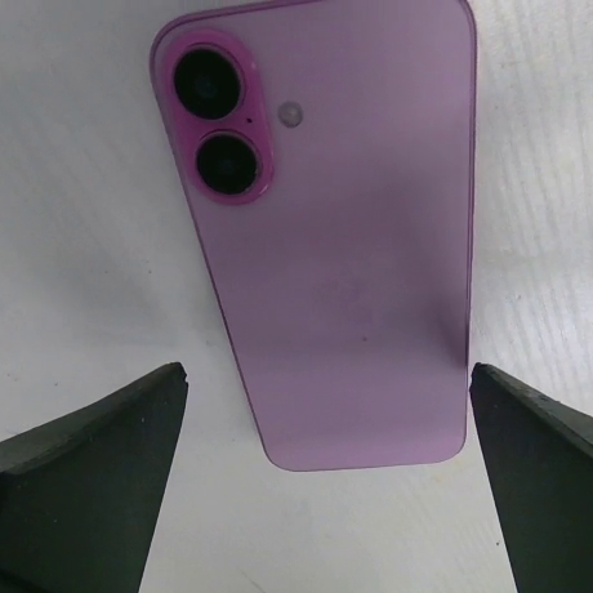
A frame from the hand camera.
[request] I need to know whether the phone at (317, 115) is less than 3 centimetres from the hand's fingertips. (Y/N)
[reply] N.
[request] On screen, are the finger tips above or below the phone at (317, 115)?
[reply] Below.
